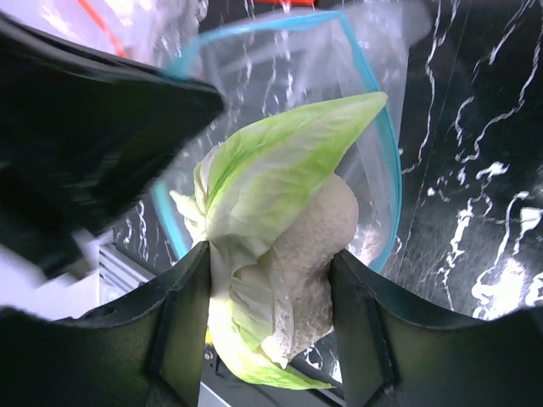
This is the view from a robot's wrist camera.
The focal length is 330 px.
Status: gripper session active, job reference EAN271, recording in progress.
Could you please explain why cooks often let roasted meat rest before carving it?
Resting helps the meat hold on to its juices, so less liquid runs out when it is carved.
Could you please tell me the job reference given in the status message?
The job reference is EAN271.
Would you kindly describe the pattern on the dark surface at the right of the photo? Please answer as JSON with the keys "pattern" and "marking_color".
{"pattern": "marbled", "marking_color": "white"}
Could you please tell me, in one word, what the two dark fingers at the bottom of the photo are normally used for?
Gripping
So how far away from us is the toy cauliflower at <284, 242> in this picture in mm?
About 124 millimeters
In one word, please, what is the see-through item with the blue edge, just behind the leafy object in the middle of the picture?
Bag
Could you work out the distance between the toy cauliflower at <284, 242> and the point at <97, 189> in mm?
About 76 millimeters
